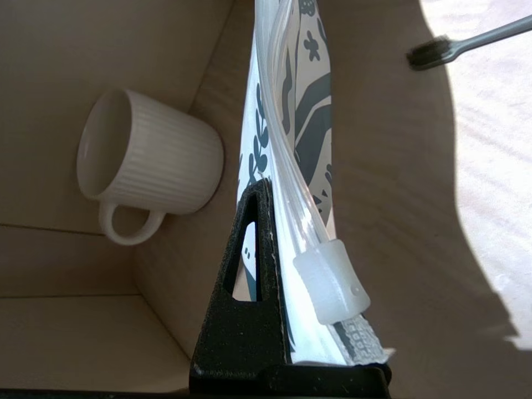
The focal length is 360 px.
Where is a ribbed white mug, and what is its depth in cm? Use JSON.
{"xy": [151, 151], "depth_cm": 26.6}
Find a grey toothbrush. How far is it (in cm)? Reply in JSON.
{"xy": [441, 50], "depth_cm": 20.8}
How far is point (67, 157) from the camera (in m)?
0.324
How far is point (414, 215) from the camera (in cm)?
20.9
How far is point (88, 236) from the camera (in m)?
0.369
